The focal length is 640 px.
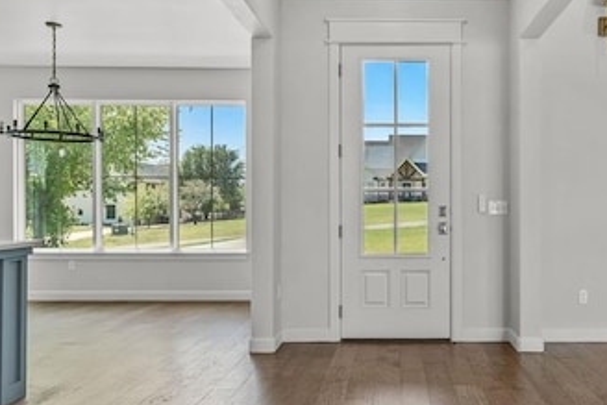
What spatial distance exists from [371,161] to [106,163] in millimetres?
4337

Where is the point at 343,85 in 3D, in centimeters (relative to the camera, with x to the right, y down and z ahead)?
(35, -97, 530)

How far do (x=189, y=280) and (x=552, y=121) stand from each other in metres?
4.97

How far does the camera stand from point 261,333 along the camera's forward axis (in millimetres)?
4969

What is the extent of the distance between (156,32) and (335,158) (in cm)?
269

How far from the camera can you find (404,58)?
5.24m

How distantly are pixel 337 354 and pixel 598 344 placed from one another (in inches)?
80.7

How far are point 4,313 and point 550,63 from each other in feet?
13.8

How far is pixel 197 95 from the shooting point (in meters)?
8.22

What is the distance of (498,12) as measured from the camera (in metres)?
5.09

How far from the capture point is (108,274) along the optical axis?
327 inches

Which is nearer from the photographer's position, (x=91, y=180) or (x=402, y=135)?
(x=402, y=135)

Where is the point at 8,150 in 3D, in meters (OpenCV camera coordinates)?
(-3.57, -0.63, 8.45)

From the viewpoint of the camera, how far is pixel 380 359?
15.0ft

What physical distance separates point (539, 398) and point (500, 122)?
242cm

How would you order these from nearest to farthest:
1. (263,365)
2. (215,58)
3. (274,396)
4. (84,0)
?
(274,396) < (263,365) < (84,0) < (215,58)

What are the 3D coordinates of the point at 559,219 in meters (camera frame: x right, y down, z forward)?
(2.07, 0.13, 4.89)

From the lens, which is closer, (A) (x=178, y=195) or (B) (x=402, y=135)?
(B) (x=402, y=135)

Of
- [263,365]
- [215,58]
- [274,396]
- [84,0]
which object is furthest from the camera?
[215,58]

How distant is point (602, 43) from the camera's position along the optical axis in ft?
16.0

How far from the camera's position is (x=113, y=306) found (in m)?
7.83

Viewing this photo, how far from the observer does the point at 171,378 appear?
14.3 ft

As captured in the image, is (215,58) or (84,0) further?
(215,58)
